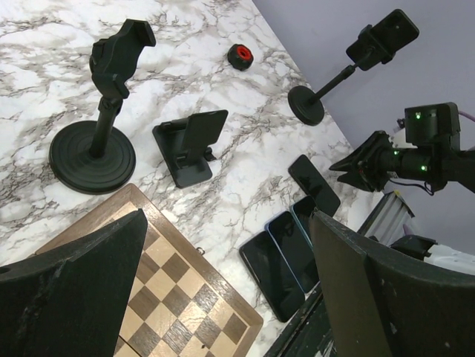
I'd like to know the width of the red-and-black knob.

56 millimeters.

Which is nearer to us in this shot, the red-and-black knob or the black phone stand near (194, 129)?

The black phone stand.

